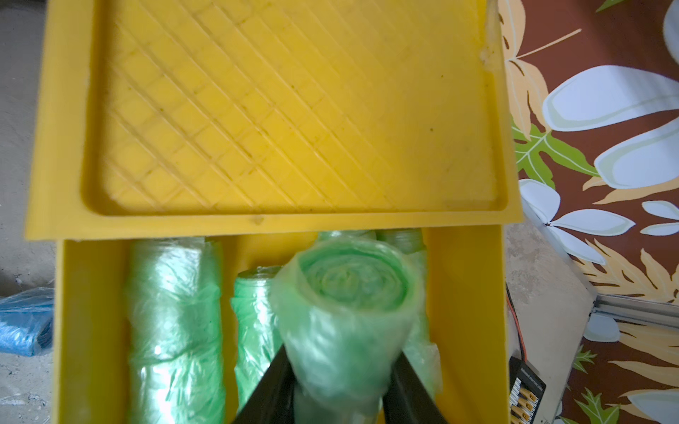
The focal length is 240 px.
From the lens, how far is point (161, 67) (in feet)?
0.254

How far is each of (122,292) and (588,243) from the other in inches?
26.18

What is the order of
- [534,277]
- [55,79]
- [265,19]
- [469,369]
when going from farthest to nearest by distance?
[534,277]
[469,369]
[265,19]
[55,79]

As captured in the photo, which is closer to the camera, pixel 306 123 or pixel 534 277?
pixel 306 123

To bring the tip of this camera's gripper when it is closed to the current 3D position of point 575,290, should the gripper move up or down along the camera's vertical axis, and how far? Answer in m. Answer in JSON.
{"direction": "down", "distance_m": 0.095}

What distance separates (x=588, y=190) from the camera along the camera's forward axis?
0.385 meters

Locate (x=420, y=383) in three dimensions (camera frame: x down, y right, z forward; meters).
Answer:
(0.047, 0.024, 0.069)

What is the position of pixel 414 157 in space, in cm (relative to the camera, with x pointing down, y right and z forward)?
(-2.2, 3.4, 10.7)

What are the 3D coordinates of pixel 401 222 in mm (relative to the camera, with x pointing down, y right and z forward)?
(4, 26, 96)

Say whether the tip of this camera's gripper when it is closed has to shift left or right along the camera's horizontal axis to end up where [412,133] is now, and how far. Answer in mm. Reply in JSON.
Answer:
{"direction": "right", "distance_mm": 33}

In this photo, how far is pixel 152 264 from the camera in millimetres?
99

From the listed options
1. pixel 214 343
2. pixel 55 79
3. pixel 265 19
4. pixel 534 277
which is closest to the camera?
pixel 55 79

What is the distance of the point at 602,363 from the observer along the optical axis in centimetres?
47.2

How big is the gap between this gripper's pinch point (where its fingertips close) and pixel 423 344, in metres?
0.070

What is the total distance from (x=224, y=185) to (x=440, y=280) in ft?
0.494

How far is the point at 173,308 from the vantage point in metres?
0.100

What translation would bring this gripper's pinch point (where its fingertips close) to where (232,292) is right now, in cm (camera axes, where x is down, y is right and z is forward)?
(-1.1, -5.6, 3.0)

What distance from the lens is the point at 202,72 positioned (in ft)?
0.267

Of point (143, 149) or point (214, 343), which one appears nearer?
point (143, 149)

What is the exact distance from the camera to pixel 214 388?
0.110 metres

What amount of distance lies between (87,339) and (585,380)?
0.751 meters

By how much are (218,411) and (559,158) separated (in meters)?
0.516

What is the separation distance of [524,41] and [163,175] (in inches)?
16.69

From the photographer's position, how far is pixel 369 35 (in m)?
0.106

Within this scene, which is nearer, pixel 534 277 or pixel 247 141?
pixel 247 141

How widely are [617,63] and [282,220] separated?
415mm

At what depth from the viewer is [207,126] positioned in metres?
0.080
